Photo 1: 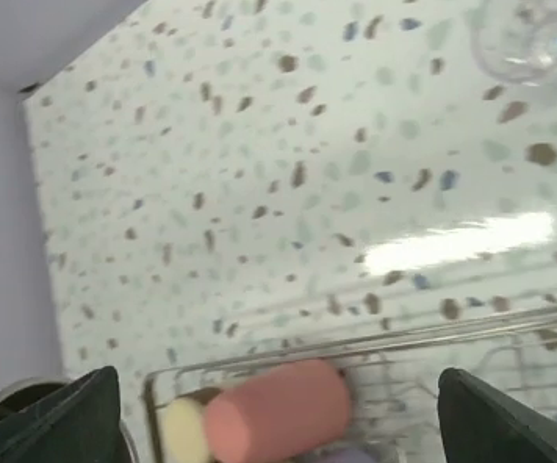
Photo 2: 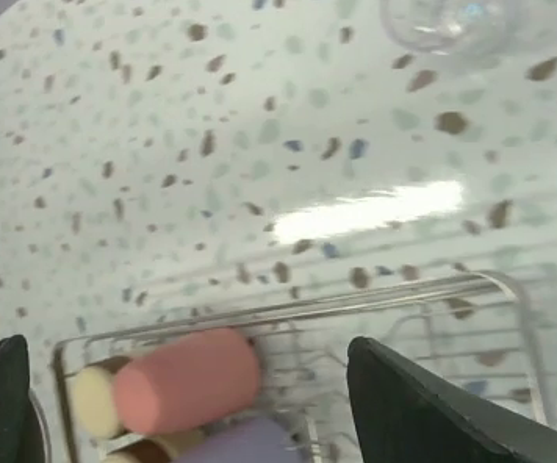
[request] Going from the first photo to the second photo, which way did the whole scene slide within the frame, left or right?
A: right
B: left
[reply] B
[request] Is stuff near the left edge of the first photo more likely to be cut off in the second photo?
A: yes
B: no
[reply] A
